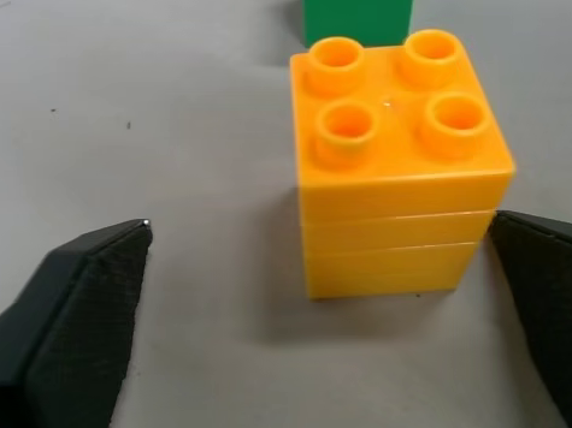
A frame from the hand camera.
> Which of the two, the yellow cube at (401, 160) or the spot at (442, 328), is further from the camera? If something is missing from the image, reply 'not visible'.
the spot at (442, 328)
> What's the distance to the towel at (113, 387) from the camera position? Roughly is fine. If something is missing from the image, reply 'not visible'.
not visible
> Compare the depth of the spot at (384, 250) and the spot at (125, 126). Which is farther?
the spot at (125, 126)
